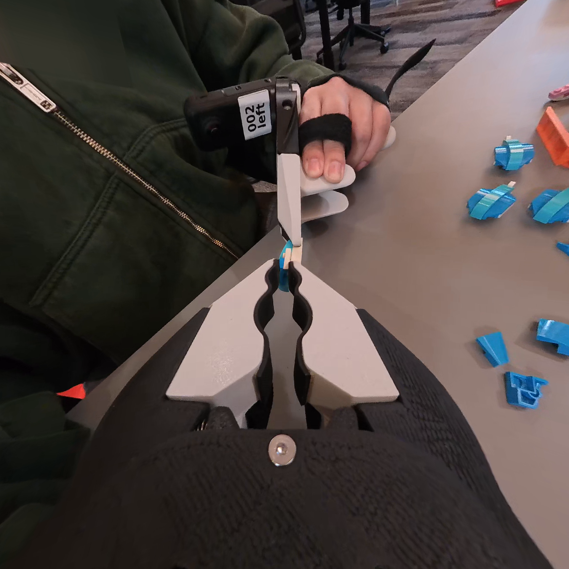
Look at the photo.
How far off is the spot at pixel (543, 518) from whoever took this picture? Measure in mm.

100 millimetres

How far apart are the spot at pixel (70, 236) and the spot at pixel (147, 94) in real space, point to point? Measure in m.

0.157 metres

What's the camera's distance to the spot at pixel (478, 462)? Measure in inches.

2.0 inches

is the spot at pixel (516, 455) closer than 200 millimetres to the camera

yes

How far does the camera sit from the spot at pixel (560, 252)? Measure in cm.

15.6 centimetres

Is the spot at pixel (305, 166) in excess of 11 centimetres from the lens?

yes

